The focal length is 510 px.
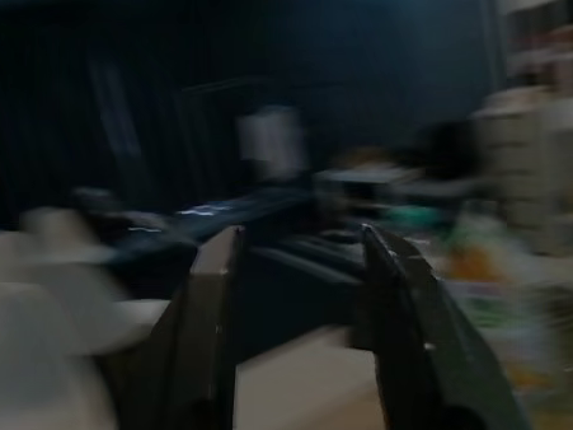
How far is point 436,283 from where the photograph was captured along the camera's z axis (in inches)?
3.33

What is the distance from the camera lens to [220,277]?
83mm

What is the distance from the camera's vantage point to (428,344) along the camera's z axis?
7.7 centimetres

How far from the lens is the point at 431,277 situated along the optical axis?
8.5 centimetres
